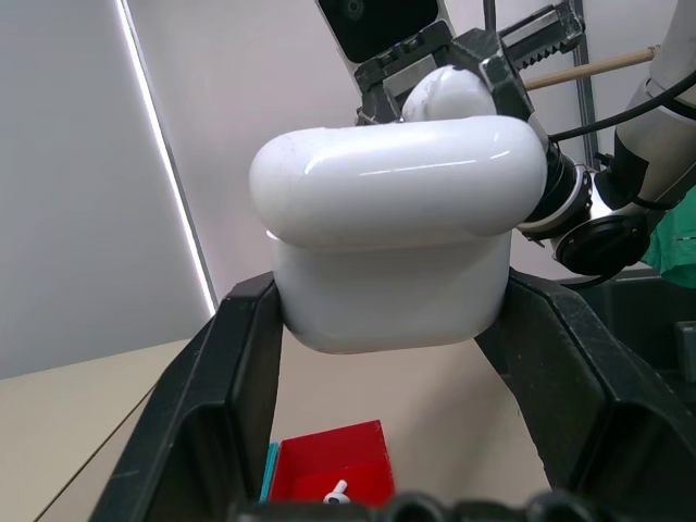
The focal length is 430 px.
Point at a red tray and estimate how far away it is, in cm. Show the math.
Pixel: (349, 454)
Endpoints: (276, 463), (389, 463)
Span in the image = 389 - 276 = 113 px
Real span ~ 7.6 cm
Distance = focal length * real span / span in the image = 430 * 7.6 / 113 = 28.9 cm
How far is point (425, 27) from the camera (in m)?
0.167
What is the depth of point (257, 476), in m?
0.069
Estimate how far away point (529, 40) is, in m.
0.131
